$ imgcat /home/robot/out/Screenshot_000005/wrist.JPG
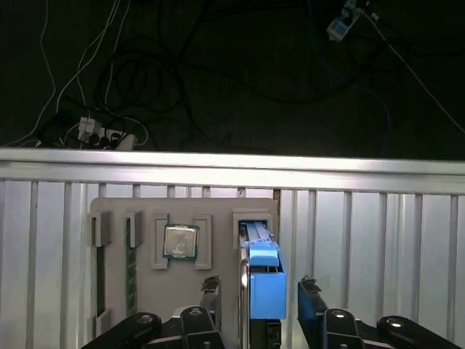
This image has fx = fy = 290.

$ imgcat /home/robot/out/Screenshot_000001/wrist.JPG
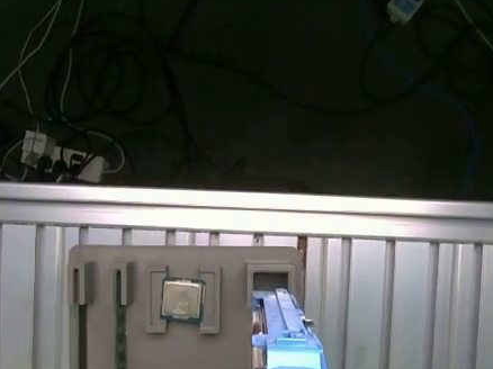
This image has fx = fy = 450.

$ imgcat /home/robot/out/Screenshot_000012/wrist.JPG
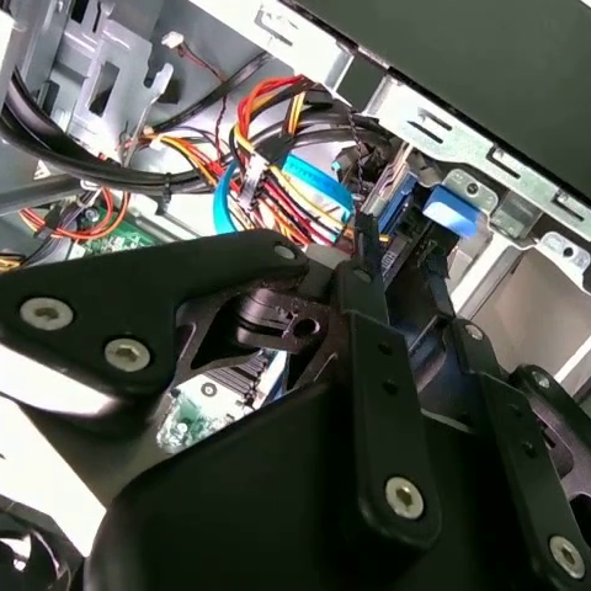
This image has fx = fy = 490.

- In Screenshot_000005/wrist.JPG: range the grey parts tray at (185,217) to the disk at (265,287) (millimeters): 165
